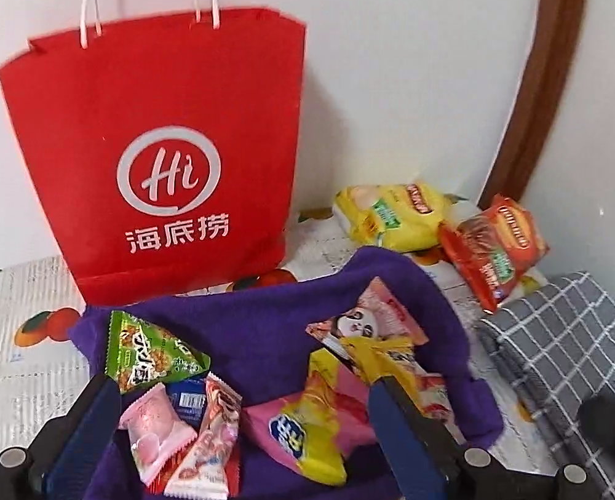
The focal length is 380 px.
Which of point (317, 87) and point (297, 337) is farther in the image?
point (317, 87)

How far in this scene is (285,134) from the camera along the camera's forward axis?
0.31m

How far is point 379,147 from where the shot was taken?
51.7 cm

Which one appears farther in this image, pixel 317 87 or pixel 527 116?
pixel 527 116

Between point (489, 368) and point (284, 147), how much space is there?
30.8 cm

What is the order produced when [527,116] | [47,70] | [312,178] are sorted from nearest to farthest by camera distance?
[47,70] < [312,178] < [527,116]

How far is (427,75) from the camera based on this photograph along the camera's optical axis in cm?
46.1

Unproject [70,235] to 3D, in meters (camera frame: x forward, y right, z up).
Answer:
(0.283, -0.205, 0.016)

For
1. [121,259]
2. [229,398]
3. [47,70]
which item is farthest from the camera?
[121,259]

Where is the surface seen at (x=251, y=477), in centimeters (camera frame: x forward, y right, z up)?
(25.1, -3.7, -17.5)

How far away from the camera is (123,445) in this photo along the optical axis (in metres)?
0.24

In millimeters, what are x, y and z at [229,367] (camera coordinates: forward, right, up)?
(324, -69, -106)

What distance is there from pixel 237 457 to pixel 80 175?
251mm

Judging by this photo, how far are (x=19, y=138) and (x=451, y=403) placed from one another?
41.9cm

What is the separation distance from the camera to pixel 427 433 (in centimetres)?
8.4

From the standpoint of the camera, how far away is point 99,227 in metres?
0.29

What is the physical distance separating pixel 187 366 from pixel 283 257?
17.7cm

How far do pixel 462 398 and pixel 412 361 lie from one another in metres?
0.07

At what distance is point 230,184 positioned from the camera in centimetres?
31.7

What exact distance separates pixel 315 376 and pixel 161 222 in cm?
18.4

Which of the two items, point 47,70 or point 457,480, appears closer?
point 457,480

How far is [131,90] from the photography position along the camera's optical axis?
0.23m

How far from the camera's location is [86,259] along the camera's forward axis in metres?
0.31
